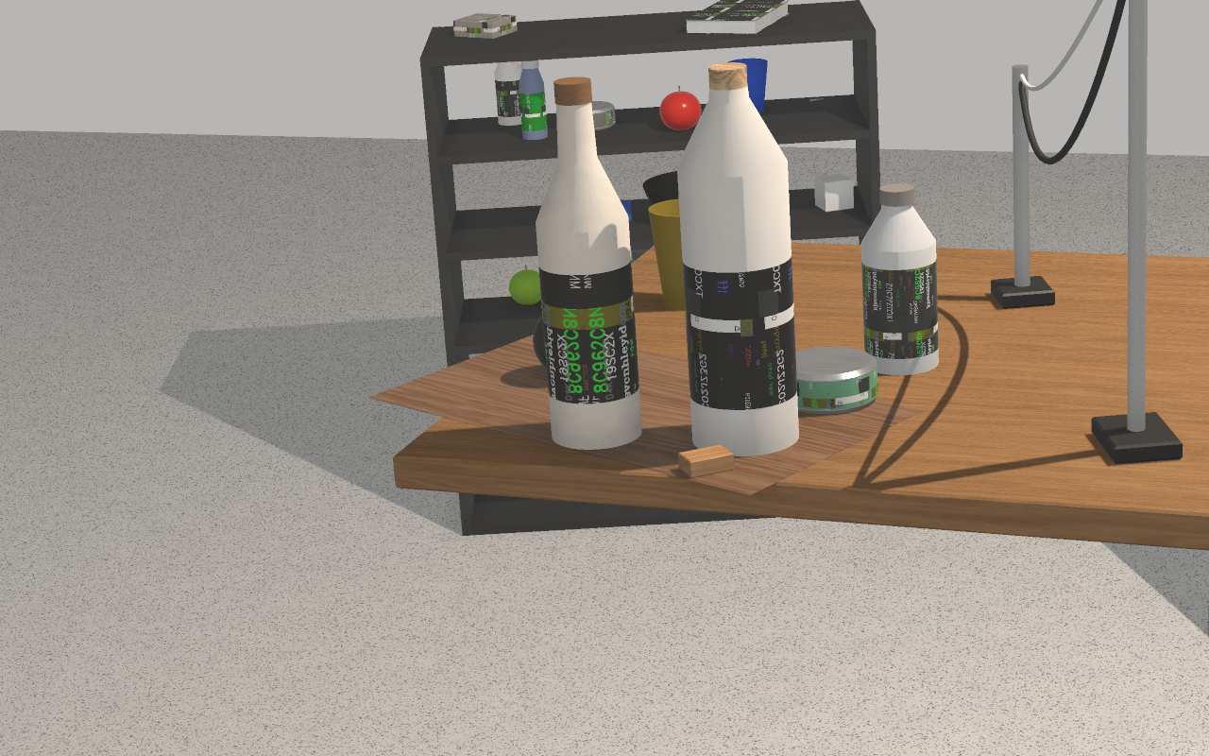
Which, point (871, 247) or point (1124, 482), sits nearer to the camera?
point (1124, 482)

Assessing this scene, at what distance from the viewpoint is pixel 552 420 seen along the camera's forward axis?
2.035 meters

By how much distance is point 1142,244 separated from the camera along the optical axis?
1.881 metres

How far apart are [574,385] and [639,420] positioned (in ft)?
0.238

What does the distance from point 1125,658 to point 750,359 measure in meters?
1.837

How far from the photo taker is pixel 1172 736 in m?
3.368

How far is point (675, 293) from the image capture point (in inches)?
93.14

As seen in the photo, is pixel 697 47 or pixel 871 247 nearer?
pixel 871 247

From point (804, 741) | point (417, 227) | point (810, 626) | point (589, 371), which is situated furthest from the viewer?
point (417, 227)

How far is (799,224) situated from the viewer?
4108 mm

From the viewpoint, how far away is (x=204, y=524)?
4.371 m

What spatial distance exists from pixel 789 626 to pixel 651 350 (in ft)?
5.284

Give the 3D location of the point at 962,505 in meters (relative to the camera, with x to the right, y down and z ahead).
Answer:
(0.274, 0.097, 1.865)

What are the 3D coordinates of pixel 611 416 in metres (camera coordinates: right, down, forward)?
(0.006, 0.031, 2.008)

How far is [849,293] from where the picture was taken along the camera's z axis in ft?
7.840

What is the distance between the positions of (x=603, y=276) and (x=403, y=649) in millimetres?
1930

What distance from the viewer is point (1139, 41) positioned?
72.08 inches
